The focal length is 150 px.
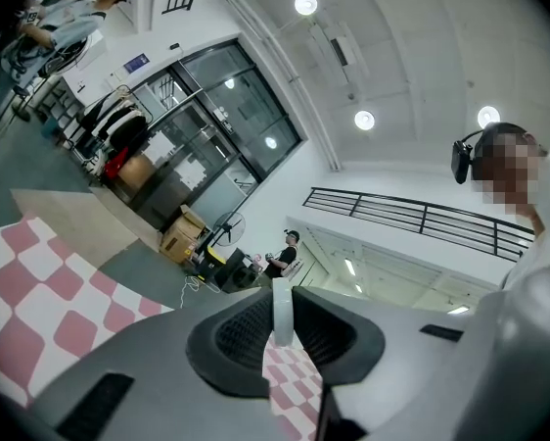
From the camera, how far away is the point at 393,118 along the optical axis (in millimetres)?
2687

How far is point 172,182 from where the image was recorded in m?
2.617

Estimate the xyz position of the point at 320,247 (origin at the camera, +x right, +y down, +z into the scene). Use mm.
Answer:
(1642, 986, 5194)

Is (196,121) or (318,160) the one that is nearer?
(196,121)

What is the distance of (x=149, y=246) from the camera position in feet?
6.210

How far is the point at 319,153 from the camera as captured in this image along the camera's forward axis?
4457 mm

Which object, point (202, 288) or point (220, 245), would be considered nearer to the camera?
point (202, 288)

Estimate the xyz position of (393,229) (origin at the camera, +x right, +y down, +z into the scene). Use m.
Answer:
(2.184, 0.189, 2.280)

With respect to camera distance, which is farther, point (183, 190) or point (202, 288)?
point (183, 190)

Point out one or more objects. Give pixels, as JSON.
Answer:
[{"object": "white disc", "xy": [282, 312]}]

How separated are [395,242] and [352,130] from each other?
144.02 inches

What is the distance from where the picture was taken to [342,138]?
434.9cm

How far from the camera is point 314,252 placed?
5328mm

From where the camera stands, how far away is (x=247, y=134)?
3365 millimetres

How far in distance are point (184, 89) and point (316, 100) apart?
355.2 centimetres

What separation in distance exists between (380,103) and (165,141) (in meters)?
5.081

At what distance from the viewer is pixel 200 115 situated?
254.1 cm

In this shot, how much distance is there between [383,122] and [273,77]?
3160 millimetres
